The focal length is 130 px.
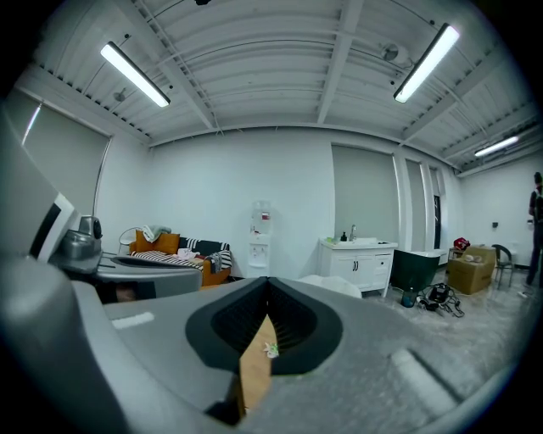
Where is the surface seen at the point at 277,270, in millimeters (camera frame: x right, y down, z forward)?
(125, 859, 1877)

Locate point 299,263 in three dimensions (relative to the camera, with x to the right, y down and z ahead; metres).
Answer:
(0.456, 0.731, 1.847)

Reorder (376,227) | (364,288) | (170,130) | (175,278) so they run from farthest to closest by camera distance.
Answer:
(170,130)
(376,227)
(364,288)
(175,278)

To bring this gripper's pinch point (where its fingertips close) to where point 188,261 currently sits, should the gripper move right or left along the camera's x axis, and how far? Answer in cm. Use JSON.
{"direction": "left", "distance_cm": 111.9}

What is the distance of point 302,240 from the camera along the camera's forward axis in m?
1.869

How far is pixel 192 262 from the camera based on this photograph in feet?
5.133

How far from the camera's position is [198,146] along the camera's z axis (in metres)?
2.152

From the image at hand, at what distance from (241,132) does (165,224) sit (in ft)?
7.490

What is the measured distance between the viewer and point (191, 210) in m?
2.082

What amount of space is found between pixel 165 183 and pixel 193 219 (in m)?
1.093

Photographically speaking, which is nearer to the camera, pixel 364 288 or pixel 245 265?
pixel 364 288

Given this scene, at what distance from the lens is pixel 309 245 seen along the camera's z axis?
185.2cm

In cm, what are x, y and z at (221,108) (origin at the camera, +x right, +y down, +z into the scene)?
(-79.4, -178.0, 170.1)

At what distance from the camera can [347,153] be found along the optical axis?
1981 millimetres

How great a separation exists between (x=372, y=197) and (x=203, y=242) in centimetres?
302.4

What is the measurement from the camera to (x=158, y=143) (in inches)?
85.59

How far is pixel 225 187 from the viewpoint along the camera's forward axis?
2.040 meters

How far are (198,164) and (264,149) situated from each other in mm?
1249

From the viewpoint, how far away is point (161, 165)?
2.231m

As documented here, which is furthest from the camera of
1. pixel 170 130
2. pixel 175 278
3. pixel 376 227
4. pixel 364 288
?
pixel 170 130

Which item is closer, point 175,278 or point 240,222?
point 175,278

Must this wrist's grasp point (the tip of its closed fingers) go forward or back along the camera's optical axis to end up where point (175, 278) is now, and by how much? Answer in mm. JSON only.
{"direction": "back", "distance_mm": 18}

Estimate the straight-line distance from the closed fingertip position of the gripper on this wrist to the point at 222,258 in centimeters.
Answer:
167.4

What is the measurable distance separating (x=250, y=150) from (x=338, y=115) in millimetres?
1651

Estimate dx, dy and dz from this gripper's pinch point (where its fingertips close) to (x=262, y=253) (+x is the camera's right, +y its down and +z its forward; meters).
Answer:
(-0.074, 0.438, 1.508)

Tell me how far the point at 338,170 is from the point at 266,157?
124.0cm

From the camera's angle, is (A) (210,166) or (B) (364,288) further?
(A) (210,166)
